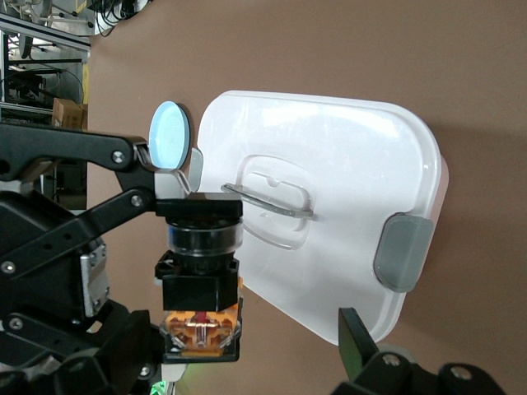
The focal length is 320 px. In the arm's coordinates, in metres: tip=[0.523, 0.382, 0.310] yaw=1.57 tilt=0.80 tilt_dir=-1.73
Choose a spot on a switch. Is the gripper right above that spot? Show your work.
Switch: at (199, 271)
Where the gripper would land: (244, 314)
Gap right in the picture ≈ 0.001 m
Gap up in the picture ≈ 0.027 m
Picture right, in the arm's axes = (cos(yaw), sin(yaw)) = (cos(1.57), sin(1.57)) = (0.001, 1.000)
Picture up, in the arm's axes = (-sin(yaw), cos(yaw)) = (-1.000, 0.001)
Move = gap right × picture right + gap up × picture up = 0.001 × (0.001, 1.000) + 0.027 × (-1.000, 0.001) = (-0.027, 0.001) m
New position = tip + move = (0.523, 0.382) + (-0.027, 0.001) = (0.496, 0.383) m
Length of the move = √((-0.027)² + 0.001²) = 0.027 m
Lined up (within 0.02 m)? 0.027 ≥ 0.02, so no
